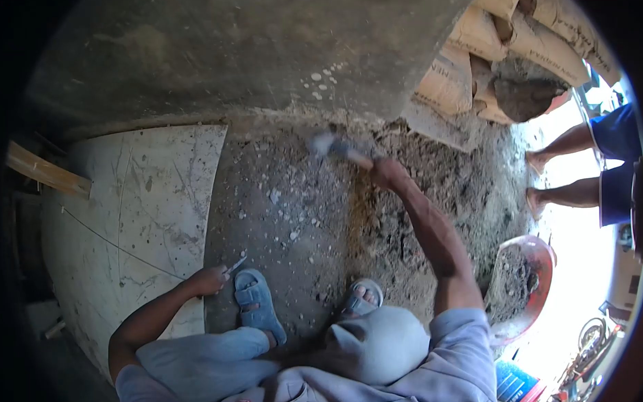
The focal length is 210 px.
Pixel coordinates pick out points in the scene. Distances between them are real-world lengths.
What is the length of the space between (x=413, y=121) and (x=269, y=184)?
438mm

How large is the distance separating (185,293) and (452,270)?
511 mm

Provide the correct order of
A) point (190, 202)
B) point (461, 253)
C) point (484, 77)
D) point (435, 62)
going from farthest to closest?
point (190, 202), point (484, 77), point (435, 62), point (461, 253)

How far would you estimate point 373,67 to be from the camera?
0.259 meters

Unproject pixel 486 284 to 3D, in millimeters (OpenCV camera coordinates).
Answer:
(635, 314, 576)

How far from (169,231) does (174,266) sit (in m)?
0.118

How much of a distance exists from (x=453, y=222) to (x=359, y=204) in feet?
1.053

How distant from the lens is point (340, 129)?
586mm

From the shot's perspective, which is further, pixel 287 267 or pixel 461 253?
pixel 287 267

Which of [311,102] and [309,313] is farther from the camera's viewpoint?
[309,313]

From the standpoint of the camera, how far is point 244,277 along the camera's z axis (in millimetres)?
542

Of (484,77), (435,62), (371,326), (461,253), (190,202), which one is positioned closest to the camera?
(371,326)

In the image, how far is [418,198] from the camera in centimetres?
40.0

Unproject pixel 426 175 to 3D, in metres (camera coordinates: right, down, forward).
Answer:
(0.318, -0.079, 0.580)

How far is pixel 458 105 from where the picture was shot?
401mm

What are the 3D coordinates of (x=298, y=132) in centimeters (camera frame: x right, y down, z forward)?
(-6.8, -20.8, 61.1)

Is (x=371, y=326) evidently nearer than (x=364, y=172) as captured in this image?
Yes

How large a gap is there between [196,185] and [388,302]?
69.7 cm

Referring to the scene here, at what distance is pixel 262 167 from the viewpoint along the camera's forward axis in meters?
0.617

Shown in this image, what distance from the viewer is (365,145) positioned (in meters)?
0.597

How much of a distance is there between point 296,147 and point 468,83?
1.691ft

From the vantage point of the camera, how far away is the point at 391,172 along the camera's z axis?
0.466m

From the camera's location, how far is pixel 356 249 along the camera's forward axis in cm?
58.1
